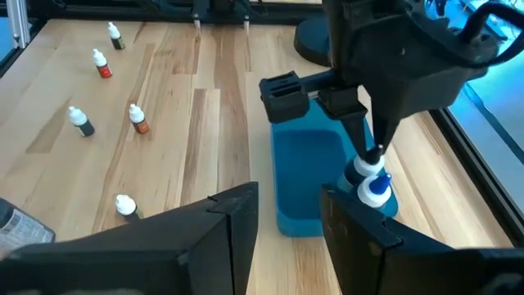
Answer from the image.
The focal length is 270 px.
Input: If the camera were pointing due south, would the white cap seen at x=126, y=205 be east or west of the blue-tipped bottle seen at x=373, y=191?
Output: east
Input: Which image half, right or left, should the arm drop a lid in so it is on the other side from the white cap seen at x=126, y=205?
Output: right
